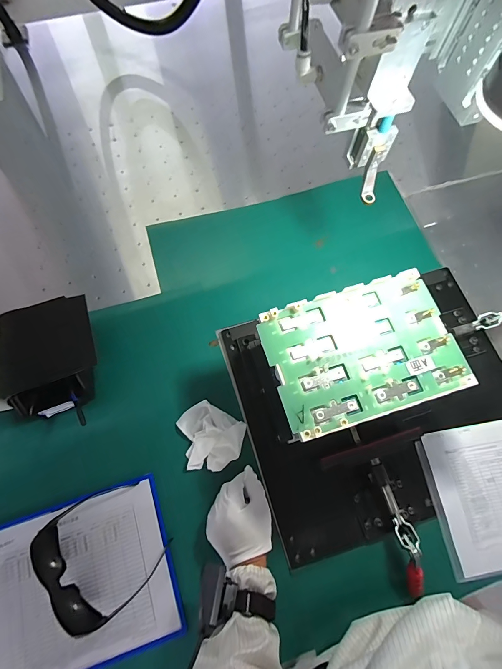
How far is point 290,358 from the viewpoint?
17.08 inches

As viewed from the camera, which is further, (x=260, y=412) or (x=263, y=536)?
(x=260, y=412)

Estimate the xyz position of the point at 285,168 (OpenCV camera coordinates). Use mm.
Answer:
(77, -378, 747)

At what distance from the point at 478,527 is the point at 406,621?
0.260m

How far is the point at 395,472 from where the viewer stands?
53.4 cm

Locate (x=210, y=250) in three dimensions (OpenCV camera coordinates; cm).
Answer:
(-8.7, -17.9, 70.0)

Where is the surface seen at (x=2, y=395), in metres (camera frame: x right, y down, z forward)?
(-0.380, 0.093, 0.496)

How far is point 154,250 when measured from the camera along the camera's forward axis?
0.666 meters

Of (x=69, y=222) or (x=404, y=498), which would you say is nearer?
(x=404, y=498)

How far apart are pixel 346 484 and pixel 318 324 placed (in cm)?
27.0

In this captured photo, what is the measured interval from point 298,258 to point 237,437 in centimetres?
40.2

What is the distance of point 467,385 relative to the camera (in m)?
0.417

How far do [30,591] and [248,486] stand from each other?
34.9cm

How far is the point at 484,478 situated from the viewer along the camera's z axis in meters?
0.535

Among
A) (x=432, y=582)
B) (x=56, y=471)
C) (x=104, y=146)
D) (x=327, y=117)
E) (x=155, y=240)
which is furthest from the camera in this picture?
(x=104, y=146)

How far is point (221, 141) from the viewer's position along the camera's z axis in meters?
0.770

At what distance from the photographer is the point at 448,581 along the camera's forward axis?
1.588 feet

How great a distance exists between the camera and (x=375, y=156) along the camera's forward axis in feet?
1.420

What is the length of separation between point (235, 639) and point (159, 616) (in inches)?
5.55

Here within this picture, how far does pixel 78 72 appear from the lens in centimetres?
100.6

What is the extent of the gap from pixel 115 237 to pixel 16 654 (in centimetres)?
69.2

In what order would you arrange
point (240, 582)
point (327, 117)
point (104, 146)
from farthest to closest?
1. point (104, 146)
2. point (240, 582)
3. point (327, 117)

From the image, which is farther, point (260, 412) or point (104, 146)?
point (104, 146)
